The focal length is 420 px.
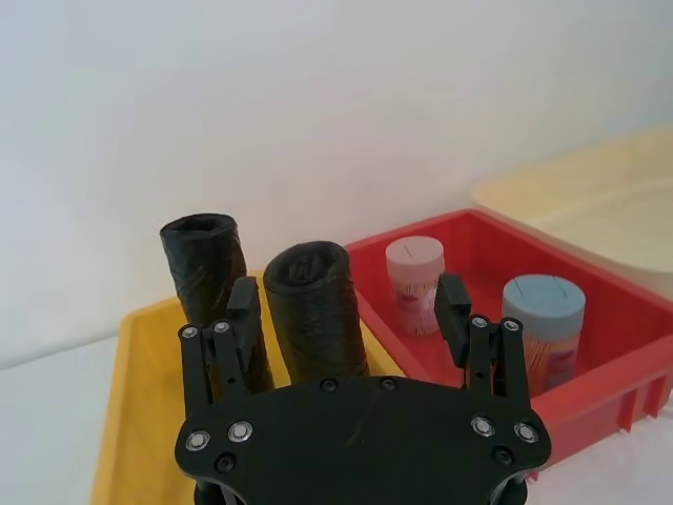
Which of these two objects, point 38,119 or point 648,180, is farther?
point 648,180

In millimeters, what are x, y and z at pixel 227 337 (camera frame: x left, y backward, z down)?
(39, -149, 30)

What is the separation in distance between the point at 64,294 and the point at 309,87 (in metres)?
0.33

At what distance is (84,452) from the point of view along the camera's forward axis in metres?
0.34

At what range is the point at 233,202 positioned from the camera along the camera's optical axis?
0.45 m

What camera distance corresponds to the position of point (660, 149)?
22.82 inches

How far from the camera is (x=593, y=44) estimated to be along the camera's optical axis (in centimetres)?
52.3

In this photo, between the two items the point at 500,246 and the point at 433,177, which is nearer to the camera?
the point at 500,246

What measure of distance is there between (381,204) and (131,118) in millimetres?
292

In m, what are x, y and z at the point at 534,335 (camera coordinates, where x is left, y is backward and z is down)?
(-0.135, -0.278, 0.055)

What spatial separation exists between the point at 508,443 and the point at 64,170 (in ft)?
1.36

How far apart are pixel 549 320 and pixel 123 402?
292mm

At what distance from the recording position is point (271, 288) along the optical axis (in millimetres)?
189

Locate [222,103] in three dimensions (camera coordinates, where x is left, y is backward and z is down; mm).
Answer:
(111, -405, -148)

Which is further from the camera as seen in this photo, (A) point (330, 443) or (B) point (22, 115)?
(B) point (22, 115)

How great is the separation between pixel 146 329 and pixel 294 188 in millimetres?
212

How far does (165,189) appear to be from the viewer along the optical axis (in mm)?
413

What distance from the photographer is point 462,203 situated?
1.890 feet

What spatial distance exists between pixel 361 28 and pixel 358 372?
0.37 meters

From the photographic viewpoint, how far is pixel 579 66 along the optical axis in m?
0.53

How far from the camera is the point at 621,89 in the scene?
1.883 ft

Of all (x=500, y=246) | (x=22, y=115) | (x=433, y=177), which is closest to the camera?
(x=22, y=115)

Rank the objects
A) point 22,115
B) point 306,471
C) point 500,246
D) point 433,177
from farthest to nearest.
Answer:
point 433,177 → point 500,246 → point 22,115 → point 306,471
